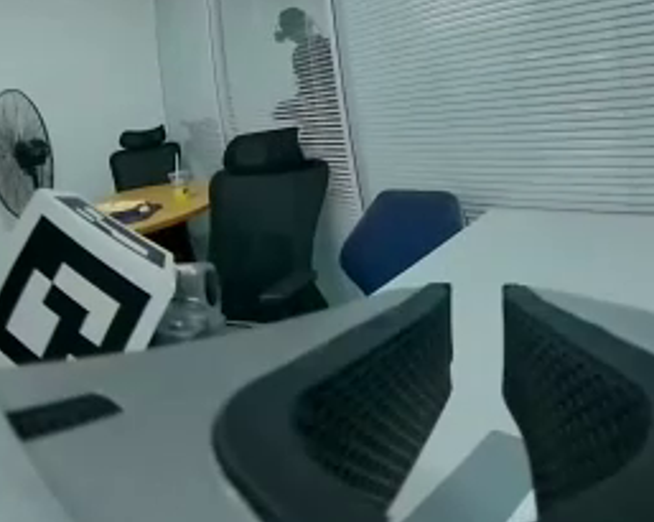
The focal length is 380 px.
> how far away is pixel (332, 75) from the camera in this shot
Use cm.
About 126.7 cm from the camera.
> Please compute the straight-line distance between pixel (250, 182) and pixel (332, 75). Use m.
0.518 m or so.
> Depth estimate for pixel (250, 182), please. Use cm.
Around 153.0 cm.
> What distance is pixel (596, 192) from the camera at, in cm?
Roughly 73.3 cm from the viewpoint.
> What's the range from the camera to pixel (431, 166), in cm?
The depth is 109.2 cm.
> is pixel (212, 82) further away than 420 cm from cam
no
